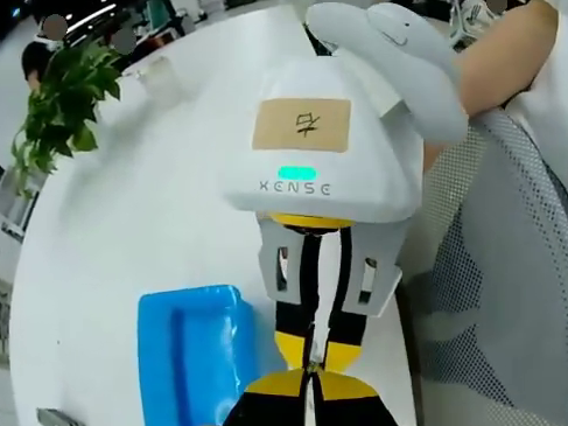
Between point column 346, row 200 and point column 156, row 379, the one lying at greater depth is point column 156, row 379.
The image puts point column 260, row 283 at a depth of 25 cm.
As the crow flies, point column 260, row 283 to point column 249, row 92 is 39 cm.
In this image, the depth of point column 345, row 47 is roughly 5 cm.
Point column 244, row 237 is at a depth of 29 cm.
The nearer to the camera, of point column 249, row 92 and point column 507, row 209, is point column 507, row 209.
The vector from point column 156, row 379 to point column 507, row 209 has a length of 36 cm.
